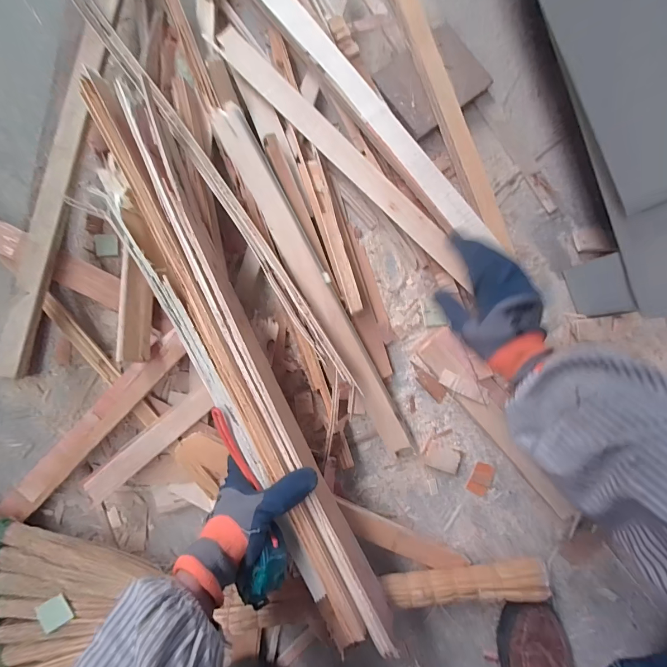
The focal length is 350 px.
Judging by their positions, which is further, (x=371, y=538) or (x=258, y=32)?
(x=258, y=32)

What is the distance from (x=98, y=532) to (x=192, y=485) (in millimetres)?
128

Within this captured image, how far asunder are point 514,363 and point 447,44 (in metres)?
0.497

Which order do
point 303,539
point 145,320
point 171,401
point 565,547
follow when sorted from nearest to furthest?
point 303,539 < point 145,320 < point 171,401 < point 565,547

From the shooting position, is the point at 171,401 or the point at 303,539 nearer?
the point at 303,539

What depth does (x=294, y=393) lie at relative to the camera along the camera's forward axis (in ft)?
1.564

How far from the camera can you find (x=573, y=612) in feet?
1.686

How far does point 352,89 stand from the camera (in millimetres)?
459

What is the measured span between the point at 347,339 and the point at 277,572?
257mm

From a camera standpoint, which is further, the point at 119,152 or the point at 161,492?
the point at 161,492

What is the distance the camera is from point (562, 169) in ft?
1.847

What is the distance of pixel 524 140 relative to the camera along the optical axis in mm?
550

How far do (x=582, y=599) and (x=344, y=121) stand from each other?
2.542 ft

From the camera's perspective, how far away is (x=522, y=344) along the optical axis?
0.328m

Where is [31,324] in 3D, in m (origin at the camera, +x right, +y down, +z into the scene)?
(-0.346, -0.011, 0.399)

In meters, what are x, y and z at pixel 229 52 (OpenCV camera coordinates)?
(-0.141, -0.380, 0.473)

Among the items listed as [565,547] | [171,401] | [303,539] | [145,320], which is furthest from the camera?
[565,547]

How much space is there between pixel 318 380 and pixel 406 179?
29.0 centimetres

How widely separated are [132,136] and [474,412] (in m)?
0.548

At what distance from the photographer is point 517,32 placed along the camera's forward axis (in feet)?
1.874

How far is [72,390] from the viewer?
449 millimetres

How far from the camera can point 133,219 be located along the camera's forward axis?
0.386 m

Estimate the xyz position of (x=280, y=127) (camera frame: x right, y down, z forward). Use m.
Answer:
(-0.074, -0.287, 0.486)
